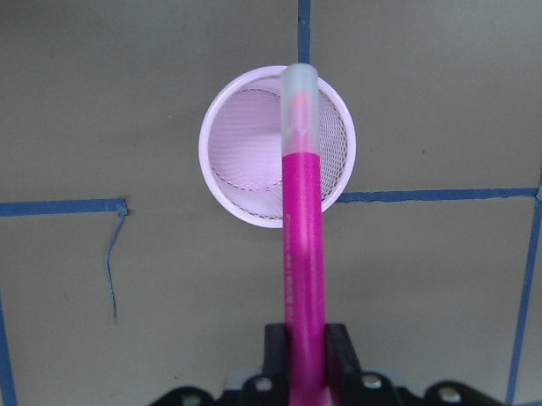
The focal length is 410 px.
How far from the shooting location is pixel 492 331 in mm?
416

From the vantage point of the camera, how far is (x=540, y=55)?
14.22 inches

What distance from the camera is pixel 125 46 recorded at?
291 millimetres

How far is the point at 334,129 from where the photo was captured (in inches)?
9.81

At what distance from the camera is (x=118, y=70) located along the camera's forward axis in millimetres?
294

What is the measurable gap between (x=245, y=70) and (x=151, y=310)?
0.675ft

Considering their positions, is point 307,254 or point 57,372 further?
point 57,372

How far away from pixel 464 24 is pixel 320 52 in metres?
0.129

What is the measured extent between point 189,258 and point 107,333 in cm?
8.9

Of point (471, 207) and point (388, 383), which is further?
point (471, 207)

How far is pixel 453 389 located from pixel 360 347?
0.976 ft

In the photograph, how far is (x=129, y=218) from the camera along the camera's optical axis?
0.317 meters

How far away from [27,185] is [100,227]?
0.189 ft

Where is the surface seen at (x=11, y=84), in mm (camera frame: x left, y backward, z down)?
(178, -281, -82)

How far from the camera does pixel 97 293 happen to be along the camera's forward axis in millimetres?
324

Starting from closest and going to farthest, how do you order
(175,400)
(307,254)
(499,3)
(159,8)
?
(175,400)
(307,254)
(159,8)
(499,3)

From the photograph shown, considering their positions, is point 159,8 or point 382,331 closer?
point 159,8

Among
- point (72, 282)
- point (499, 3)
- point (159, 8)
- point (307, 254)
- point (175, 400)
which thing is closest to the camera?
point (175, 400)

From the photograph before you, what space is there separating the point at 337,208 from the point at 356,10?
0.159 metres

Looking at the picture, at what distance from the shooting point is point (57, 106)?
0.290 meters

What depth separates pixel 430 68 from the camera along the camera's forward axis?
342 millimetres

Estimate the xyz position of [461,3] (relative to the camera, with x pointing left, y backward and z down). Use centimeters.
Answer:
(-15.8, -33.6, -16.5)

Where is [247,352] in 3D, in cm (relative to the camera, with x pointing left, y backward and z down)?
(2.1, -36.2, 13.2)
